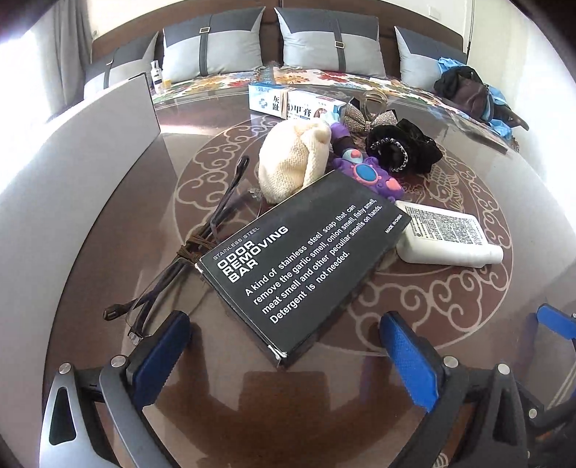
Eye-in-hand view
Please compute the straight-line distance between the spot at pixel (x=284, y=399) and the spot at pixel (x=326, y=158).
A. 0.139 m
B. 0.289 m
A.
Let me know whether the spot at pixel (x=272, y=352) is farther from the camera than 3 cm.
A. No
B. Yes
B.
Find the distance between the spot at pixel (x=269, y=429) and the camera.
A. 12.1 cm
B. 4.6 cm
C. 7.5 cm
C.
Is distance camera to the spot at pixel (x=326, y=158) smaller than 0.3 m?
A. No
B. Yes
B.
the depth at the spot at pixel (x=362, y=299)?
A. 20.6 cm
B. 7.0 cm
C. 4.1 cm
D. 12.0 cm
D.
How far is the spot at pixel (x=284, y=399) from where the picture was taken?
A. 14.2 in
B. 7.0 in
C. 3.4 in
C.
